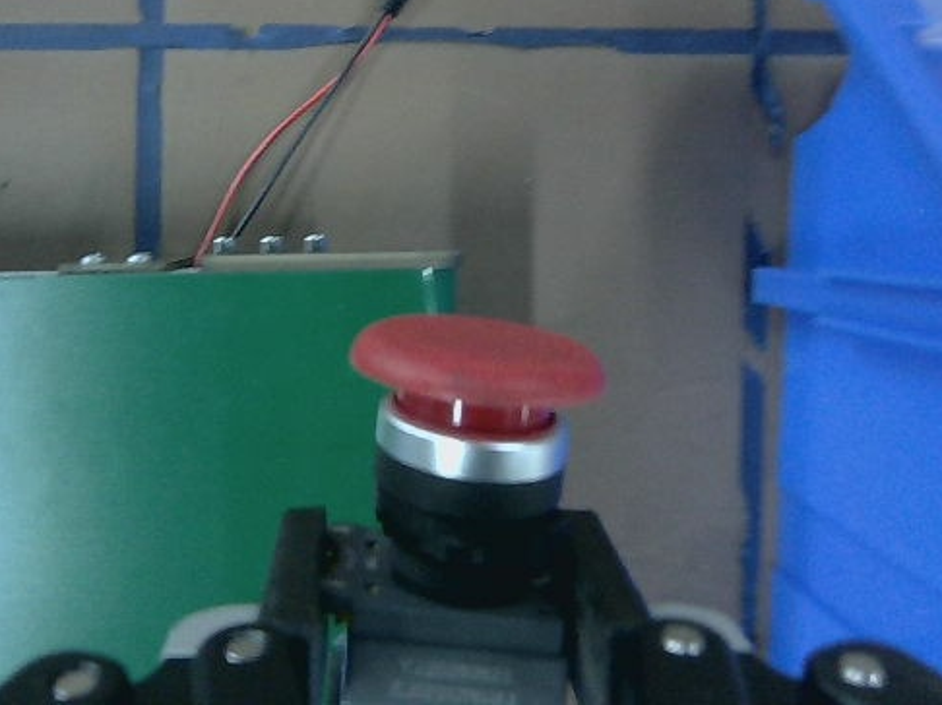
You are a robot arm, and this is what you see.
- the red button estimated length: 4.1cm
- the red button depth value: 14.4cm
